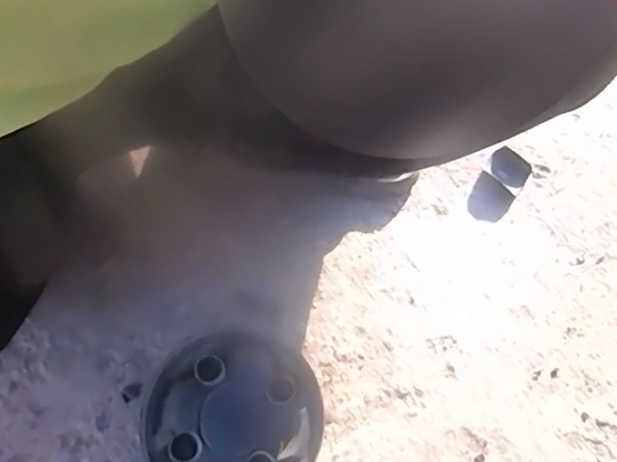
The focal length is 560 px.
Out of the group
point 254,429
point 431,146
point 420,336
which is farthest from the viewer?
point 420,336

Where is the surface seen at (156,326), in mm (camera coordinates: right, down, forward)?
(-154, 96, 576)

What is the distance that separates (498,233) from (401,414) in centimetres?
22.9

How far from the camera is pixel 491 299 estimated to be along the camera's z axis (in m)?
0.617

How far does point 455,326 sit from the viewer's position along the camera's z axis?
0.604m

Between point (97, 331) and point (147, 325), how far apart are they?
5.2 cm

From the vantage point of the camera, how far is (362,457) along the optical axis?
554 millimetres

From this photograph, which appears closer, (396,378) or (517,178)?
(396,378)

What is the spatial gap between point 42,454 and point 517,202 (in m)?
0.563

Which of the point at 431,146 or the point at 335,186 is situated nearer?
the point at 431,146

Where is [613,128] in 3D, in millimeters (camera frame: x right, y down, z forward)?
(381, -128, 698)

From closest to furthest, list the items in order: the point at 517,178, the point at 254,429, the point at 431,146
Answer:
the point at 431,146 → the point at 254,429 → the point at 517,178

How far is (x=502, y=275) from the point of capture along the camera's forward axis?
2.065 ft

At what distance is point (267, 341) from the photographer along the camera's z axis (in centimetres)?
55.8

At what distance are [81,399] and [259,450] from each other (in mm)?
181

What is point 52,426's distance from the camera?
21.56 inches

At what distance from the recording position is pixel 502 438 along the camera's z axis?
571 mm

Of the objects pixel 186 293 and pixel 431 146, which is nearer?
pixel 431 146

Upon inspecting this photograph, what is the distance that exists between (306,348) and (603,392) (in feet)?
1.016

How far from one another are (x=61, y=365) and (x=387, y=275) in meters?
0.346

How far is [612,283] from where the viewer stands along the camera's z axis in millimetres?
631

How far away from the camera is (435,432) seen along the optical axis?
56.8 centimetres

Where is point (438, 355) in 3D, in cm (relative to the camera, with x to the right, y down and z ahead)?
(13.5, 12.9, 59.5)
